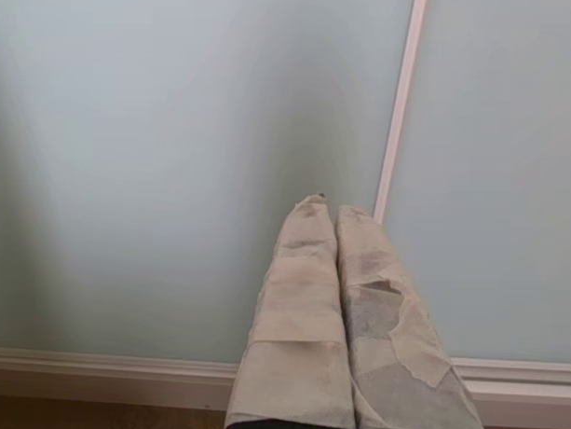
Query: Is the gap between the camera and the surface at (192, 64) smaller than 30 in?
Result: yep
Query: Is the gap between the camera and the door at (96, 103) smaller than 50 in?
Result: yep
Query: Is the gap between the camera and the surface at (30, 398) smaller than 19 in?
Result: nope
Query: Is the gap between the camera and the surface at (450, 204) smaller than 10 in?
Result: nope
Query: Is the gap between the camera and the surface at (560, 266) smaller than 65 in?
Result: yep
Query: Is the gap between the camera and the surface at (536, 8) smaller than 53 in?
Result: yep
